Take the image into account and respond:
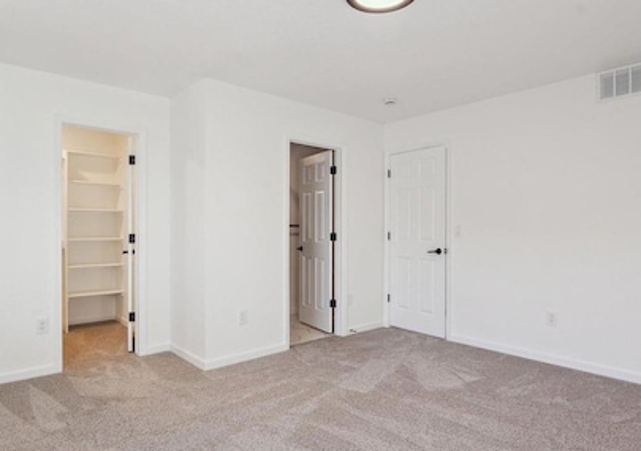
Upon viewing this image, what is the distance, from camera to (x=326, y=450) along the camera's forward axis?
2232mm

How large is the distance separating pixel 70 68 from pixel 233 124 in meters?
1.34

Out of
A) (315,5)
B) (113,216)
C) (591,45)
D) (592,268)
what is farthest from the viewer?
(113,216)

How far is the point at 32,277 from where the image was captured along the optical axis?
3378mm

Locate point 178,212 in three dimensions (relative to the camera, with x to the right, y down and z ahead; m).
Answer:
(-1.37, -0.12, 3.98)

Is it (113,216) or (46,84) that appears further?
(113,216)

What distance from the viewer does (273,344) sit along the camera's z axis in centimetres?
400

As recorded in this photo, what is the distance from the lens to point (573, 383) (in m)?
3.22

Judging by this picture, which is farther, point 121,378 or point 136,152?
point 136,152

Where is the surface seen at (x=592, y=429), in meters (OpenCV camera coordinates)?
(1.64, 1.24, 2.48)

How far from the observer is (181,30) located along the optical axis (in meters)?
2.74

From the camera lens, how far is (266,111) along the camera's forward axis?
4009 millimetres

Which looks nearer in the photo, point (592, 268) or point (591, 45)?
point (591, 45)

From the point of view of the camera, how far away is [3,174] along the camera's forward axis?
327 centimetres

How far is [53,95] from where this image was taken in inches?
137

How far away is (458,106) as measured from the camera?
14.5 ft

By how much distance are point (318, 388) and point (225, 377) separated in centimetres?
80

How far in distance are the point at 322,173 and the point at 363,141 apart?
0.62 meters

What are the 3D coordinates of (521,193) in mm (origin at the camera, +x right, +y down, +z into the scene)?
(1905, -295, 3950)

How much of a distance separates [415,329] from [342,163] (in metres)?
2.10

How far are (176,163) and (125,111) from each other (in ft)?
2.09

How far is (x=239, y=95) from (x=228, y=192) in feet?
2.92

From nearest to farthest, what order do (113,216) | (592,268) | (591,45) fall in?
(591,45)
(592,268)
(113,216)
